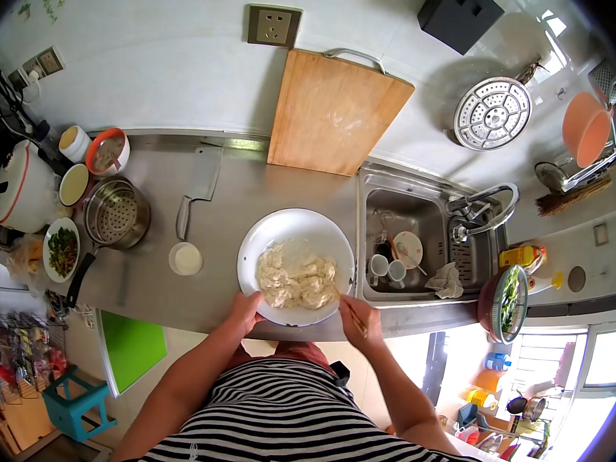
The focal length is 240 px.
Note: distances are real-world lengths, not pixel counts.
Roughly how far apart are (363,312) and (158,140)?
2.701 ft

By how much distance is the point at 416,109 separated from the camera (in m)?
0.469

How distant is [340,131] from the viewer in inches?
20.74

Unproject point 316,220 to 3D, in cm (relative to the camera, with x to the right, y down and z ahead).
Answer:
(2.0, -2.7, 59.0)

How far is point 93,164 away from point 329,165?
0.714 meters

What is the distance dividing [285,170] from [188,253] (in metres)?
0.364

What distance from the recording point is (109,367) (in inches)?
17.81

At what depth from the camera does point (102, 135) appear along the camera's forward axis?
1.514ft

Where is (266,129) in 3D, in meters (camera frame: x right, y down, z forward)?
(-0.106, -0.265, 0.571)

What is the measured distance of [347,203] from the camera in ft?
2.594

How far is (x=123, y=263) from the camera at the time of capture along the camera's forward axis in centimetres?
54.9

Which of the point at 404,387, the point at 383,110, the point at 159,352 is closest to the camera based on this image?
the point at 404,387

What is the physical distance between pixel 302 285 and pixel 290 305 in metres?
0.060

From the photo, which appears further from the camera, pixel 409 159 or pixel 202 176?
pixel 409 159

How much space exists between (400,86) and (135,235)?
69.0 cm

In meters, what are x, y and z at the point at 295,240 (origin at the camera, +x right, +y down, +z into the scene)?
(-0.032, 0.023, 0.607)

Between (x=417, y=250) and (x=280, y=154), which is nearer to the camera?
(x=280, y=154)

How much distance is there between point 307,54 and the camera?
0.333 metres

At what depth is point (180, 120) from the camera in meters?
0.525

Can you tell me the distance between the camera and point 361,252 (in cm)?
66.2

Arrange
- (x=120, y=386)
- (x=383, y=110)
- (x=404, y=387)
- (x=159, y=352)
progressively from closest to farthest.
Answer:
(x=404, y=387) < (x=383, y=110) < (x=120, y=386) < (x=159, y=352)

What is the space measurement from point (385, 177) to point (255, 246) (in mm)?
477
